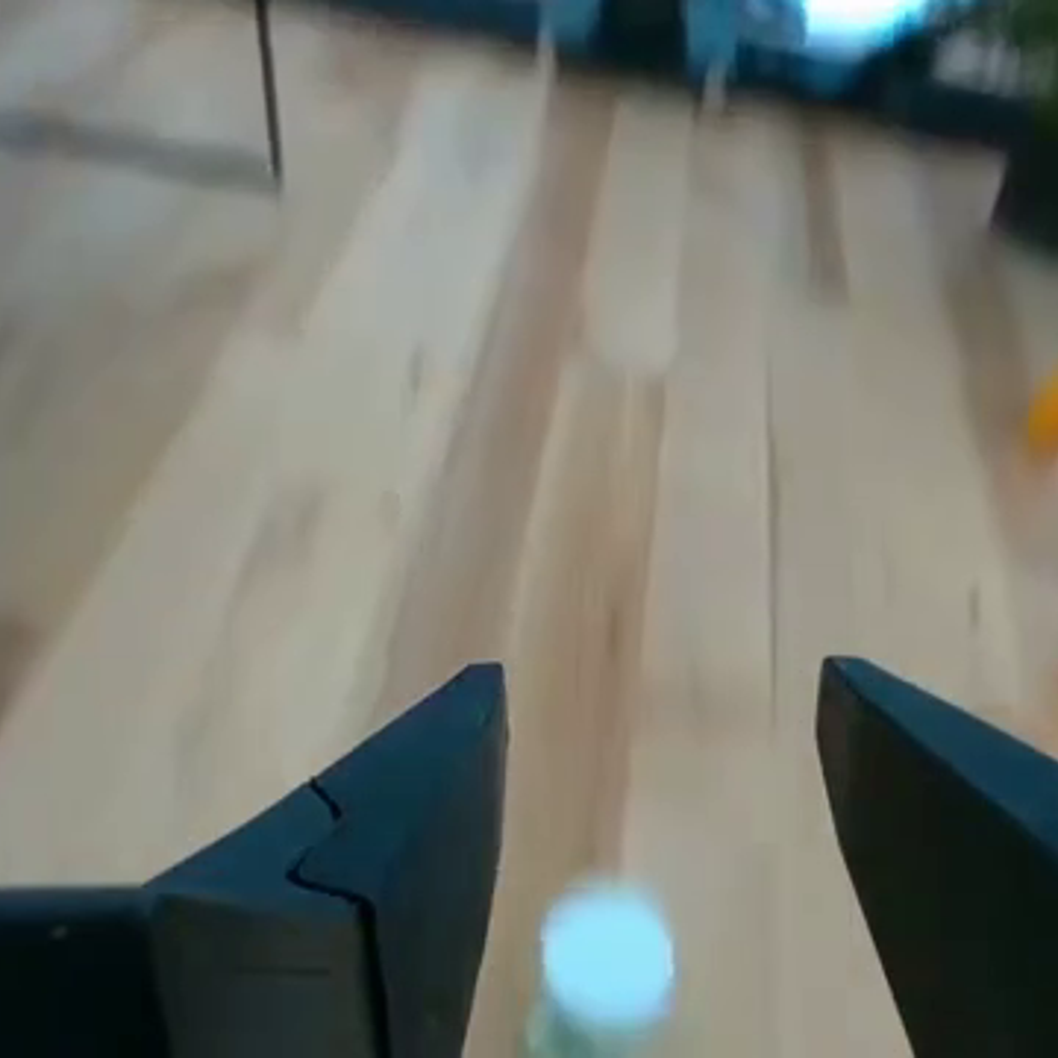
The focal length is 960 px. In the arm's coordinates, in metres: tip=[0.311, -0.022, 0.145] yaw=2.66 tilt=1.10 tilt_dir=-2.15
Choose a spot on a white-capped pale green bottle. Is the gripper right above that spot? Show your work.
White-capped pale green bottle: at (603, 956)
Going straight down, the gripper lands at: (539, 981)
Error right in the picture ≈ 0.013 m
Error up in the picture ≈ 0.006 m
Picture right, in the arm's axes = (cos(yaw), sin(yaw)) = (cos(2.66), sin(2.66)) = (-0.886, 0.463)
Picture up, in the arm's axes = (-sin(yaw), cos(yaw)) = (-0.463, -0.886)
Move = error right × picture right + error up × picture up = 0.013 × (-0.886, 0.463) + 0.006 × (-0.463, -0.886) = (-0.014, 0.001) m
Goal = tip + move = (0.311, -0.022) + (-0.014, 0.001) = (0.297, -0.021) m
Distance to move = √((-0.014)² + 0.001²) = 0.014 m
Lined up (within 0.02 m)? 0.014 < 0.02, so yes
